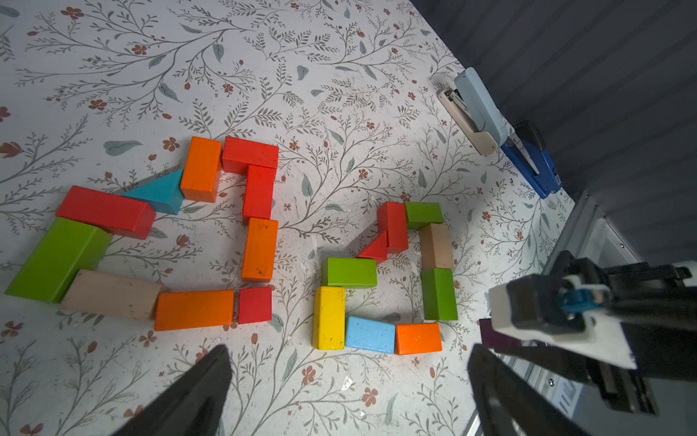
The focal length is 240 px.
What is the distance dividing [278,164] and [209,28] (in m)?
0.222

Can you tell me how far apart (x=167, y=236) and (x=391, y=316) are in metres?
0.266

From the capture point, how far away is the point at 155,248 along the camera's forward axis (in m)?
0.245

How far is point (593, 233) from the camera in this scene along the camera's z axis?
526 millimetres

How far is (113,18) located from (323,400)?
0.495 meters

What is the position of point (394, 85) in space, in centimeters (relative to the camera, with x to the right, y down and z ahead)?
(8.5, -22.9, 45.6)

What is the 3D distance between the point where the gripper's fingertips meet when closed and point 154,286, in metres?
0.205

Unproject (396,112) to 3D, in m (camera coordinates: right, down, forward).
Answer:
(0.085, -0.175, 0.435)

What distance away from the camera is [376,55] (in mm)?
468

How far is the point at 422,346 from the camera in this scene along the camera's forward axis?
10.99 inches

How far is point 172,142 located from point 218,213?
0.317 ft

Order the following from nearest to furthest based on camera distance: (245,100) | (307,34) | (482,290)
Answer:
(245,100), (482,290), (307,34)

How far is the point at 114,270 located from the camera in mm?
228

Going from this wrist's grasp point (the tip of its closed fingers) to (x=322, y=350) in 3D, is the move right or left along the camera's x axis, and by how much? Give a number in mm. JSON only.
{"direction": "left", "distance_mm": 28}

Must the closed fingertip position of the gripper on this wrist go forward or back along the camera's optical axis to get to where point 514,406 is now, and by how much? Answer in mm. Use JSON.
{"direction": "back", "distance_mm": 25}

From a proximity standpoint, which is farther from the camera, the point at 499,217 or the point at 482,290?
the point at 499,217

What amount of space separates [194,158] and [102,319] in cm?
15.8

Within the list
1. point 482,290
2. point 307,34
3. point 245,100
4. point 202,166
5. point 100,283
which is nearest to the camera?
point 100,283

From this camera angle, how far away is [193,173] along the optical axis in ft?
0.830

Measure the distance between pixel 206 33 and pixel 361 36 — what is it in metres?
0.271

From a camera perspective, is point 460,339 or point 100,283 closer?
point 100,283

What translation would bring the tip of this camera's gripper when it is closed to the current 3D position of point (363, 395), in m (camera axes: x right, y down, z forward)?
(0.017, 0.132, 0.172)

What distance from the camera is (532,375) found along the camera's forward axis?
1.159 feet

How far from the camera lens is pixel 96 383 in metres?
0.200

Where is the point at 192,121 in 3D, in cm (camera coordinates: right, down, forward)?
(-19.1, -11.0, 30.0)

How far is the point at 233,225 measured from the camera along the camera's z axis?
0.278m

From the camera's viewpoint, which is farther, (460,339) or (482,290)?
(482,290)
